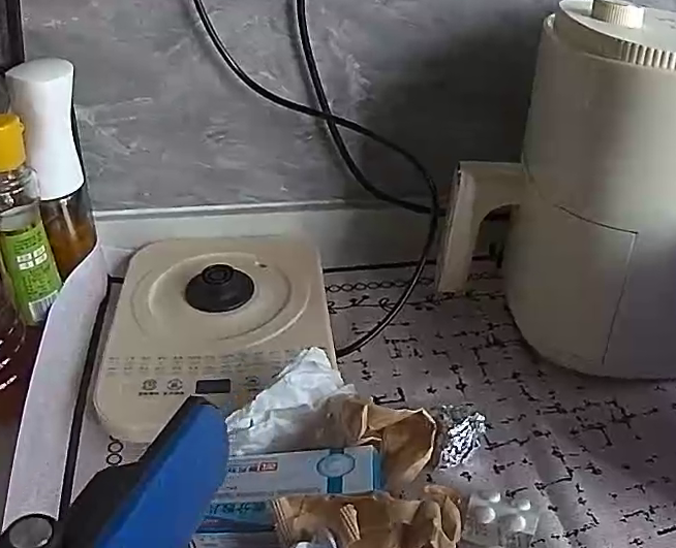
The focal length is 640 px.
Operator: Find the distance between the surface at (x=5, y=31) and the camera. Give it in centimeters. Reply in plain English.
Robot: Estimated at 45.2 centimeters.
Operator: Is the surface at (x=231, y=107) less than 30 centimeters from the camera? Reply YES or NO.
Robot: NO
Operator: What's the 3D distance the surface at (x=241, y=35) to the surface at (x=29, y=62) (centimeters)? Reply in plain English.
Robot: They're about 17.7 centimeters apart.
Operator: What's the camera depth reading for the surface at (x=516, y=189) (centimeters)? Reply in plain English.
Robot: Depth: 46.6 centimeters.
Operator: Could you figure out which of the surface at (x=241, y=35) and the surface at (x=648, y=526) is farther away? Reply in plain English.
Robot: The surface at (x=241, y=35).
